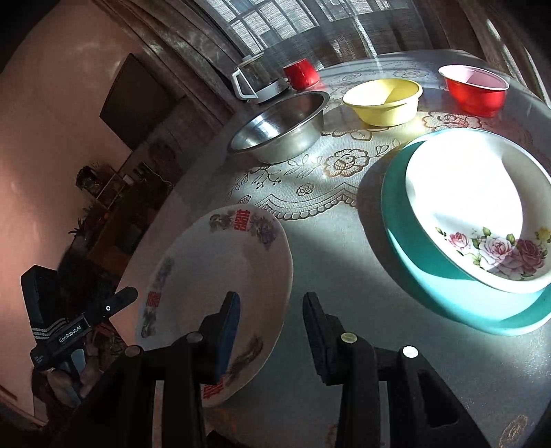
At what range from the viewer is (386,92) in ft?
0.753

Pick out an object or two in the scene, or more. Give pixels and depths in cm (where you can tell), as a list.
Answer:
- red mug (300,74): 45.5 cm
- glass kettle (255,79)
- red bowl (475,89)
- steel bowl (283,128)
- teal plate (444,293): 9.6 cm
- yellow bowl (382,100)

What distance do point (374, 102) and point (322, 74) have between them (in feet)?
1.451

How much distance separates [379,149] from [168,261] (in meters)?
0.284

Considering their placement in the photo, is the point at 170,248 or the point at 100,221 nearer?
the point at 170,248

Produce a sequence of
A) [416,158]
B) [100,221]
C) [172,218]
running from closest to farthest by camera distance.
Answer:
1. [416,158]
2. [172,218]
3. [100,221]

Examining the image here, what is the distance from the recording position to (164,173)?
190.5cm

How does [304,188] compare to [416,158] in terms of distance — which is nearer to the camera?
[416,158]

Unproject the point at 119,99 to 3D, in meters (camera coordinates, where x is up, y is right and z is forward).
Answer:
(1.225, -1.316, 1.168)

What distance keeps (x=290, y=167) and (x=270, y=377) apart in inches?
9.71

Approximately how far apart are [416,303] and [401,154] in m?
0.138

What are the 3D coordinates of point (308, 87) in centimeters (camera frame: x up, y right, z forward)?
(44.4, 10.7, 48.9)

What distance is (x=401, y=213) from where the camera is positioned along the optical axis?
134 millimetres

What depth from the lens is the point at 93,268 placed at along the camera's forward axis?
190.0cm

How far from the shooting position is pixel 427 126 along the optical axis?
0.587 feet

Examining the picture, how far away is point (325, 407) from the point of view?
10.0cm

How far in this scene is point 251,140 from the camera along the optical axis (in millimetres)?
334

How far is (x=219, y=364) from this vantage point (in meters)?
0.069
